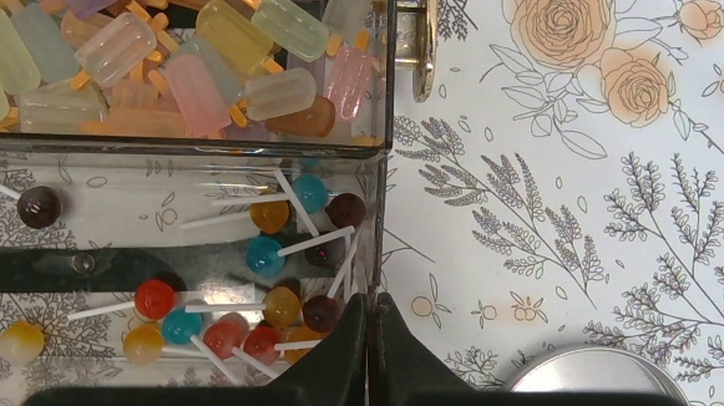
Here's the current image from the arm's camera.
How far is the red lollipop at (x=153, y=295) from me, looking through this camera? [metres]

It's about 0.178 meters away.

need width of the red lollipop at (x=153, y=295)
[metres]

I'd estimate 0.015 meters.

